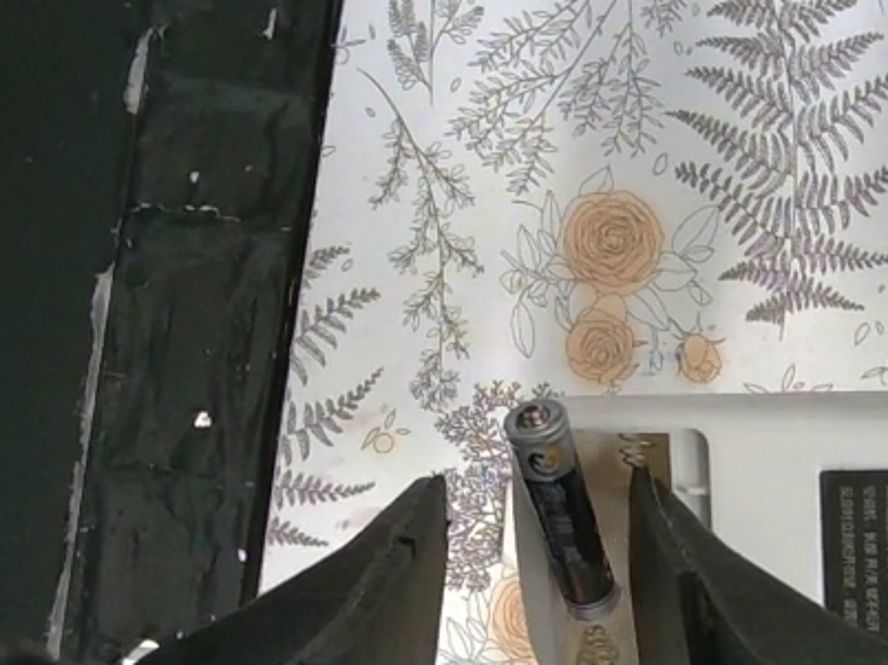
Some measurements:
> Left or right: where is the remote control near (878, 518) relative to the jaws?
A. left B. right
B
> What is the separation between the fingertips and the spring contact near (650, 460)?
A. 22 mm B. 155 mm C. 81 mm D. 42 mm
A
